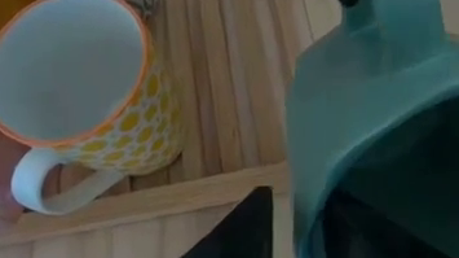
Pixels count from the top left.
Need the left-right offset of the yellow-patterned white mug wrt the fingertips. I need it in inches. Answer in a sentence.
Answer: For the fingers to line up with the yellow-patterned white mug, the hand should shift 4.2 inches left.
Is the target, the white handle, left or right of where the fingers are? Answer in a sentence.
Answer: Relative to my fingers, the white handle is on my left.
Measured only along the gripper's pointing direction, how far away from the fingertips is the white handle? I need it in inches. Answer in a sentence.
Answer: For the fingertips to be even with the white handle, the arm must advance 3.3 inches.
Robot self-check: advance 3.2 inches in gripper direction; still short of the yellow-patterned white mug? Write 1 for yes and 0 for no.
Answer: 1
